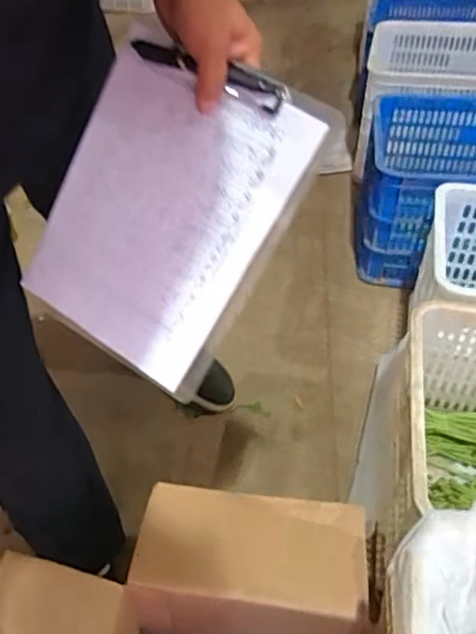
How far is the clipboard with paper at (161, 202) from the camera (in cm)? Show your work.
Opposite edges: (251, 69), (109, 353)
Physical size ≈ 31.4 cm
Apparent size = sqrt((251 - 109)^2 + (353 - 69)^2) = 318 px
Focal length ≈ 580 px
Depth = focal length * physical size / apparent size = 580 * 31.4 / 318 = 57.3 cm
